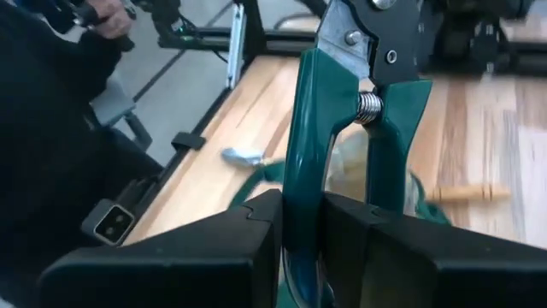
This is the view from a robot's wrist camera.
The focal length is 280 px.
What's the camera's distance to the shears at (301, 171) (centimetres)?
9.6
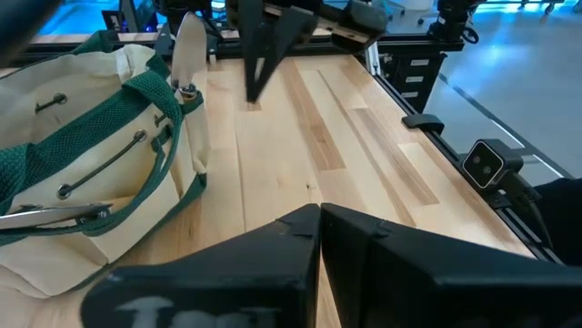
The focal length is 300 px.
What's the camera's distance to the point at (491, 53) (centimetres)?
304.9
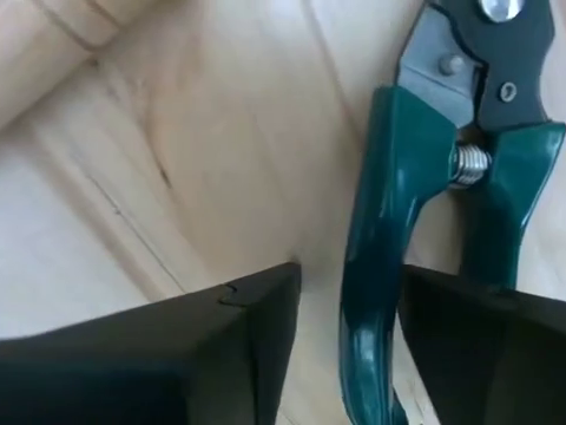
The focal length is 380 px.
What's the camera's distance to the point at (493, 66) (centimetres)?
7.5
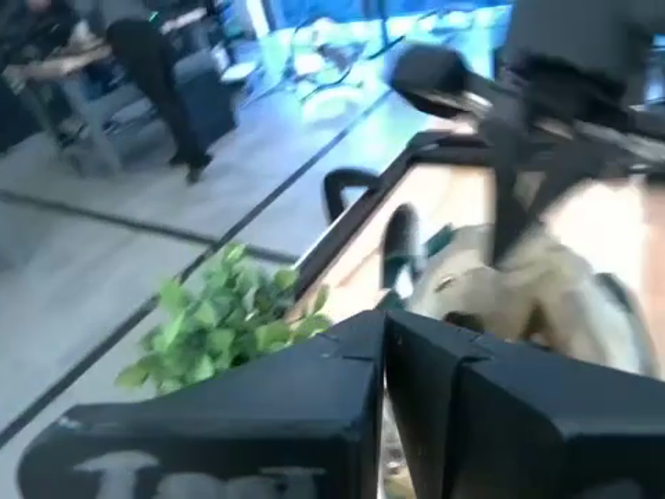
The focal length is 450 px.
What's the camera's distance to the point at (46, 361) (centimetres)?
193.1
